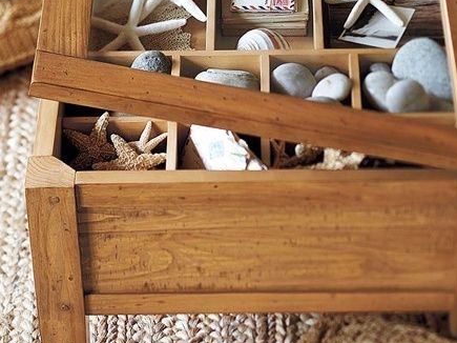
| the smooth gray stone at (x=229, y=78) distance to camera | 2.06 m |
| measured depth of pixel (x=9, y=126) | 2.68 m |
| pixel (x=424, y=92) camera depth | 2.00 m |
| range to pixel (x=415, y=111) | 1.98 m |
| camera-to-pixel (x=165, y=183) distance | 2.01 m |
